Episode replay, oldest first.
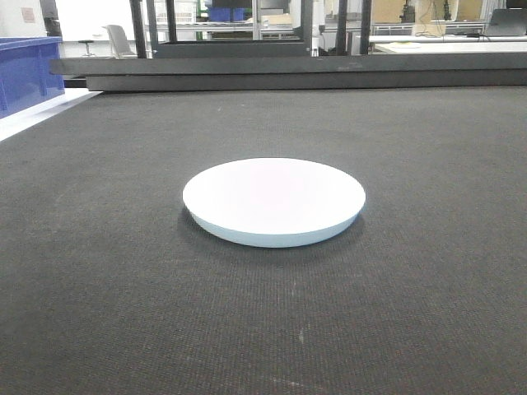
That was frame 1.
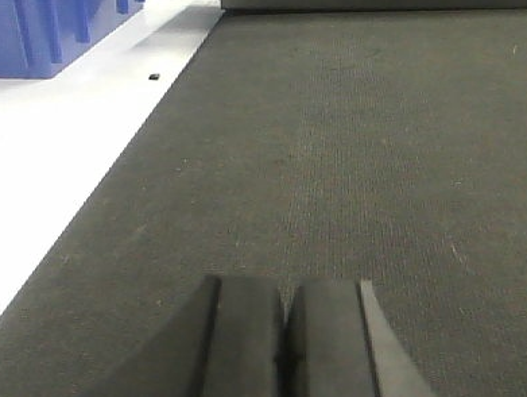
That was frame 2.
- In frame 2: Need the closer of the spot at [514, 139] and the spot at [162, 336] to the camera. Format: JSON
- {"result": "spot at [162, 336]"}
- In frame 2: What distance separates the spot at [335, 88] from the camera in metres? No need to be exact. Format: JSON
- {"result_m": 0.68}
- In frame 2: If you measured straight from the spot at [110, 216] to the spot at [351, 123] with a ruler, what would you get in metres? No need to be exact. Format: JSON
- {"result_m": 0.24}
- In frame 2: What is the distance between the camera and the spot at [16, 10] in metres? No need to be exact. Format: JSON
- {"result_m": 0.77}
